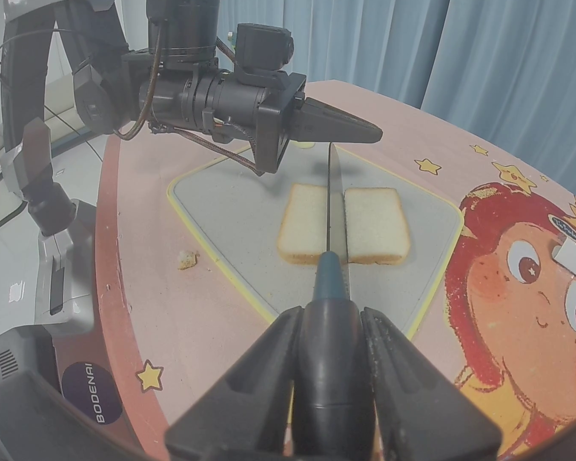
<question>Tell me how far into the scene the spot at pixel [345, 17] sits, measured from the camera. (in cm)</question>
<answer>82.4 centimetres</answer>
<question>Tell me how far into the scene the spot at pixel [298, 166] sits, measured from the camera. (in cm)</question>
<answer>24.0 centimetres</answer>
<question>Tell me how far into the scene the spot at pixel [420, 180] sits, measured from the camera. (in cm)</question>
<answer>22.2 centimetres</answer>
